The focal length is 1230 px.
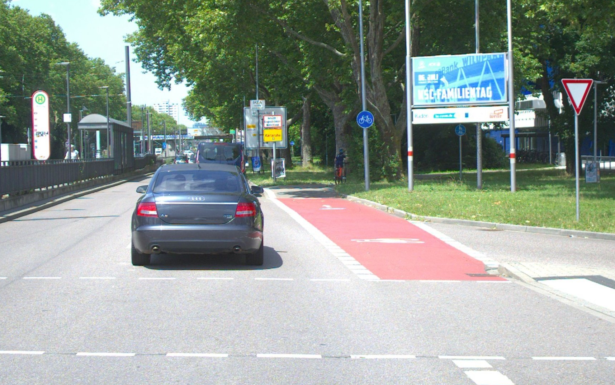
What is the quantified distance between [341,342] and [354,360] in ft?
2.67

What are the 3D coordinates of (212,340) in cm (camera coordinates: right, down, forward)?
(-80, 123, 1030)

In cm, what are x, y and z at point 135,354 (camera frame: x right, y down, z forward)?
(-131, 123, 938)

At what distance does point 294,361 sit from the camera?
914 cm

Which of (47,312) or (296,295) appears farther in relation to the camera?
(296,295)

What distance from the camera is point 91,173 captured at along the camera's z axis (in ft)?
158

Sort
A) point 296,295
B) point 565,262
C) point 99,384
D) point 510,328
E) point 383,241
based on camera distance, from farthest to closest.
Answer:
point 383,241 > point 565,262 > point 296,295 > point 510,328 > point 99,384

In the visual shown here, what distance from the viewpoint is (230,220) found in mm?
15966

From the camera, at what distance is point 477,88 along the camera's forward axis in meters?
38.3

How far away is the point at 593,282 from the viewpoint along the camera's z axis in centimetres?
1508

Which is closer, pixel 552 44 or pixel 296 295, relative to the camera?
pixel 296 295

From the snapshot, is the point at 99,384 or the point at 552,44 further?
the point at 552,44

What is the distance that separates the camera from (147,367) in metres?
8.71

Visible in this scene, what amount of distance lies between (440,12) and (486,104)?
1175 centimetres

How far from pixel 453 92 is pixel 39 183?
13.0 m

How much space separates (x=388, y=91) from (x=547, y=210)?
22405 mm

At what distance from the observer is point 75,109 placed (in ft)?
154

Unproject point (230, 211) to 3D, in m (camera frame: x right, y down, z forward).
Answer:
(-1.01, 0.25, 16.11)

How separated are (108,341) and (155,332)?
1.89 ft

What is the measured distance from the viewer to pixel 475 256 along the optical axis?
1900 centimetres

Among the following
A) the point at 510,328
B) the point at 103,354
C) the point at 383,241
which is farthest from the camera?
the point at 383,241

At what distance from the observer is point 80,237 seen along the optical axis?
22144 millimetres

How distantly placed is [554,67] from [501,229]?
38.6m
